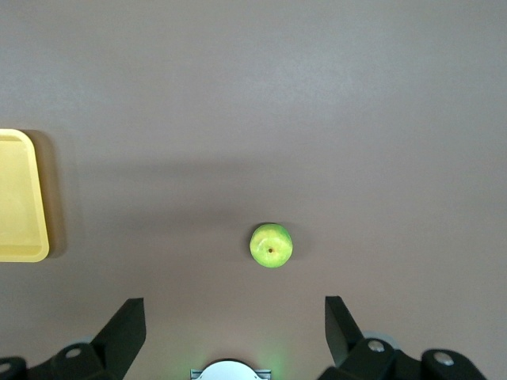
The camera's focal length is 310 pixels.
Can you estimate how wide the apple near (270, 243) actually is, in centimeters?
7.9 cm.

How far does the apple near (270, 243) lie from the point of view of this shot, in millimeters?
559 mm.

